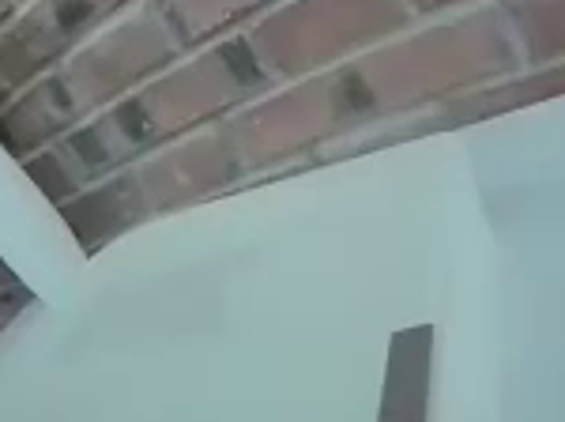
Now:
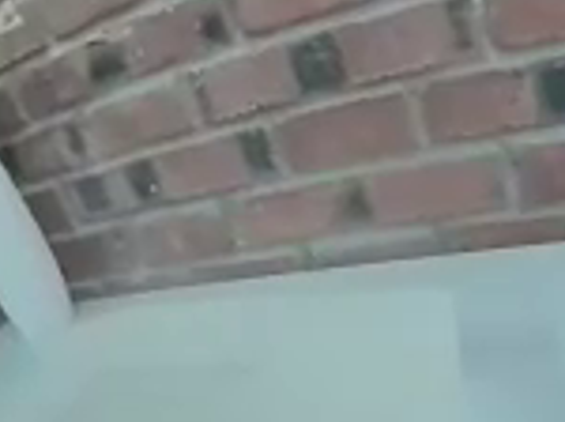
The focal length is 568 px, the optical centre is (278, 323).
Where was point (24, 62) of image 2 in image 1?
out of view
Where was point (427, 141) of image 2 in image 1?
[415, 9]
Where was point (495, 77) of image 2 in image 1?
out of view
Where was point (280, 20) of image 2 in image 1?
out of view
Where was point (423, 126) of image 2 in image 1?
out of view
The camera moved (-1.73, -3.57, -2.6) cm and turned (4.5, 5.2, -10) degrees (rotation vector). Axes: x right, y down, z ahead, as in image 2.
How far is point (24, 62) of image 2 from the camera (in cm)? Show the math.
Same point in image 1: out of view, so can't triangulate
Estimated depth ≈ 49.9 cm
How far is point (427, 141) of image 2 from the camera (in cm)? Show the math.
Same point in image 1: (415, 9)
Lens distortion: too large to triangulate
Estimated depth ≈ 42.3 cm
